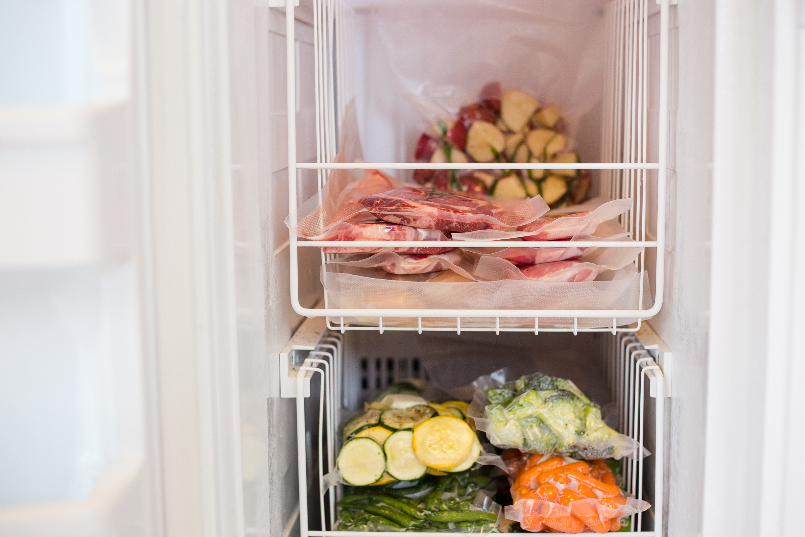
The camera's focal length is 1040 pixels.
In terms of distance to the camera, between the sliced orange carrot at 563,470 and pixel 766,171 the larger belongs to the sliced orange carrot at 563,470.
The sliced zucchini at 443,441 lies at a distance from the raw steak at 435,209 of about 22.8 cm.
The distance from the green bean at 462,516 to the sealed bag of vegetable at 547,419 is 12.6 cm.
In the real scene, the frozen broccoli floret at 562,414 and the sliced orange carrot at 563,470 are separated by 5.5 cm, point to point.
Relative to the camera, the sealed bag of vegetable at 547,419 sits at a depth of 101.8 cm.
The distance of pixel 491,60 from pixel 545,134 is about 12.5 cm.
